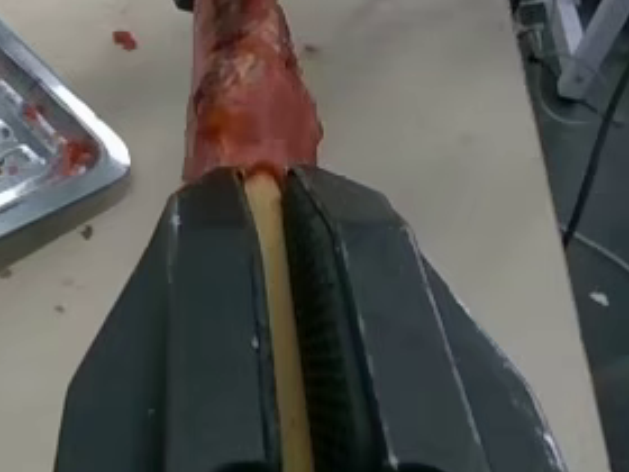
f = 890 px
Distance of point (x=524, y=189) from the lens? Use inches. By my estimate, point (x=524, y=189) is 10.3 in from the camera.
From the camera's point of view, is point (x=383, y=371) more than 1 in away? yes
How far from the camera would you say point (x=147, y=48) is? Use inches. The camera is separated from point (x=147, y=48) by 10.5 in.
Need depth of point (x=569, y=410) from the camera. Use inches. From the viewpoint of this photo, point (x=569, y=410) is 8.3 in away.
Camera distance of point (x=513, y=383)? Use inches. Point (x=513, y=383) is at a depth of 2.8 in.
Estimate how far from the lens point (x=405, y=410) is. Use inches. Point (x=405, y=410) is at a depth of 2.5 in.
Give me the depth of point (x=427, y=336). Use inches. Measured from the camera, point (x=427, y=336) is 2.8 in away.
